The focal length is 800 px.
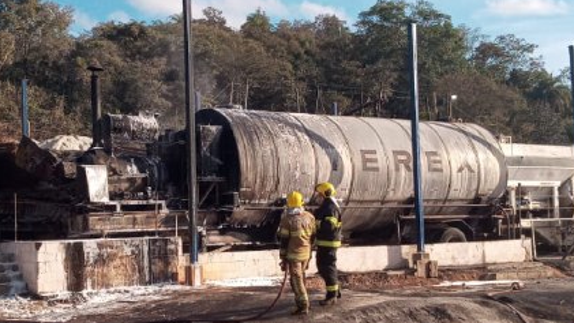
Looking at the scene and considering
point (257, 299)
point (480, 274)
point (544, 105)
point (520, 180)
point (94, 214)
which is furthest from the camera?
point (544, 105)

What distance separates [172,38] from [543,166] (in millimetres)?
23017

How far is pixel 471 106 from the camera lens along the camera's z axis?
4822 centimetres

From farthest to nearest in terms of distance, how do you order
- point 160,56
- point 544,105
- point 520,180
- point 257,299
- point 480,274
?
1. point 544,105
2. point 160,56
3. point 520,180
4. point 480,274
5. point 257,299

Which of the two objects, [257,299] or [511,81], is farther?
[511,81]

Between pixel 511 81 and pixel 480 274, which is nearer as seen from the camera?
pixel 480 274

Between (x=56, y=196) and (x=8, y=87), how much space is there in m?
25.1

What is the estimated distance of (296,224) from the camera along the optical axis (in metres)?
10.3

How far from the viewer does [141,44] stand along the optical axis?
42798mm

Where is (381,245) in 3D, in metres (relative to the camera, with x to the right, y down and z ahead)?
(2.02, 1.82, 17.50)

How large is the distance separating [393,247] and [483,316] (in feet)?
22.0

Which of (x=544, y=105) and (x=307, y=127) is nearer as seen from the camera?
(x=307, y=127)

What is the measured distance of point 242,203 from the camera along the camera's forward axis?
51.5 feet

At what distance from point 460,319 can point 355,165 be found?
25.5ft

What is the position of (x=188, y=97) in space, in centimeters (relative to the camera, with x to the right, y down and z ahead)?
(-172, -112, 1401)

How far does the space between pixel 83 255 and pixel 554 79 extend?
1923 inches

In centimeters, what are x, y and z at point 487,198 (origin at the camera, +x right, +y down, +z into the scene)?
(503, 93, 2064)

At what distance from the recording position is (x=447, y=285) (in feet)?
49.1

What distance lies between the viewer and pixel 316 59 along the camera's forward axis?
5204 cm

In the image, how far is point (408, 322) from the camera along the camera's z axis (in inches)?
390

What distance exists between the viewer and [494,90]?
4931 centimetres

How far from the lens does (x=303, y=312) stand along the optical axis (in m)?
10.1

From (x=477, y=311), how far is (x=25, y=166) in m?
7.96
